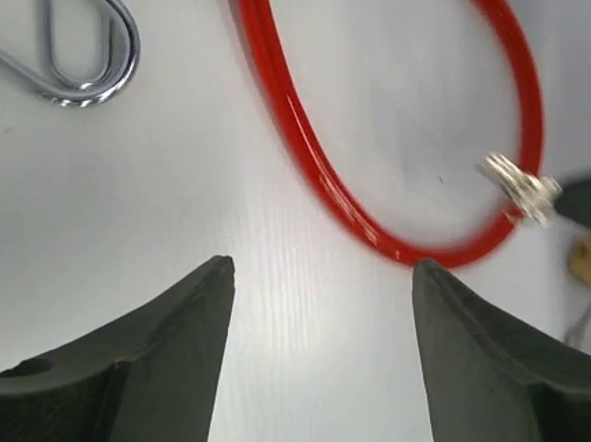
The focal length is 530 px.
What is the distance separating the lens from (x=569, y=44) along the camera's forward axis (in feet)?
1.101

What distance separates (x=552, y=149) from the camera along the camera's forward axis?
0.330 meters

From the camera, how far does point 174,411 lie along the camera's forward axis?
0.102 meters

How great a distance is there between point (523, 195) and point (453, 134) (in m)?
0.086

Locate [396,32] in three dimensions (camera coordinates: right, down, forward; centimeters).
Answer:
(5.1, -9.6, 26.4)

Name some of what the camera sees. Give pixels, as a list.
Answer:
- red cable lock [303,142]

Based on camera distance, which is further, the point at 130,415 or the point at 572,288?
the point at 572,288

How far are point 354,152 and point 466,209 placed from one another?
0.082m

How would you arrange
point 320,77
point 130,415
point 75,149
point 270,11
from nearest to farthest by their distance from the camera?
point 130,415
point 75,149
point 270,11
point 320,77

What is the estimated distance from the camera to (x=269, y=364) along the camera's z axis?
236 millimetres

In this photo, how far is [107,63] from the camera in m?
0.195

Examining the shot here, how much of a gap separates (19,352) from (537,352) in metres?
0.172

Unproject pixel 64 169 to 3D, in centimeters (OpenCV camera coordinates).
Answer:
(-8.2, -1.8, 19.4)

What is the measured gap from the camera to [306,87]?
0.240m

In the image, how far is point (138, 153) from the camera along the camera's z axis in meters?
0.206

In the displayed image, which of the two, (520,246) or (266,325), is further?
(520,246)

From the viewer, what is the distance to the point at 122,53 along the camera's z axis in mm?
197

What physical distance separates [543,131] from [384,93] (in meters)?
0.130
